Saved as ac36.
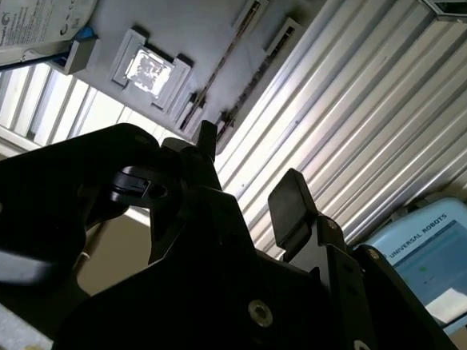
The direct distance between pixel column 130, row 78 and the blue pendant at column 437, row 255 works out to forty centimetres.
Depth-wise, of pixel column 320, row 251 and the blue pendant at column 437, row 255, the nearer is pixel column 320, row 251.
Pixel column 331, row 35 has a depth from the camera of twenty-nine centimetres.
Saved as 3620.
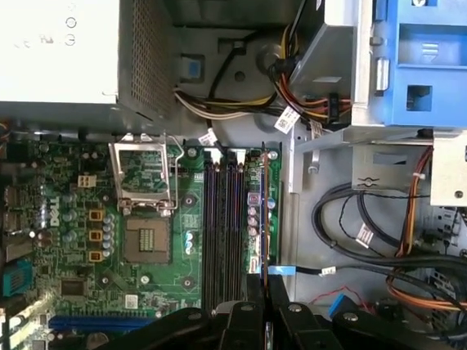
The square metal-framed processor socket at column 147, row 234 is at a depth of twenty-nine centimetres.
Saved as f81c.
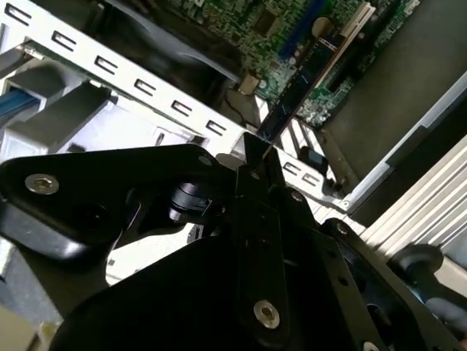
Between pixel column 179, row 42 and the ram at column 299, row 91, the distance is eight centimetres.
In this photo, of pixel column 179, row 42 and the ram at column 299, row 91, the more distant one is pixel column 179, row 42.
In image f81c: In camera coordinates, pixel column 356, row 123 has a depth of thirty centimetres.
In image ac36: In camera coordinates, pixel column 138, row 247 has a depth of forty-three centimetres.
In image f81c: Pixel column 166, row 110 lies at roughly eighteen centimetres from the camera.
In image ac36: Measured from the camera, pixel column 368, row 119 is thirty-three centimetres away.
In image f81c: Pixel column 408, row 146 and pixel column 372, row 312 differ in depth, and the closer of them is pixel column 372, row 312.
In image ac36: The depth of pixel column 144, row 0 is twenty-eight centimetres.
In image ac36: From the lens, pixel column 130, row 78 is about thirty centimetres away.
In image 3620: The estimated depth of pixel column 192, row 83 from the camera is thirty centimetres.
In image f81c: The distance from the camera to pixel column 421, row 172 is twenty centimetres.
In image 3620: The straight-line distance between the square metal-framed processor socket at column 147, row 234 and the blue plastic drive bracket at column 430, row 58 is twenty-five centimetres.
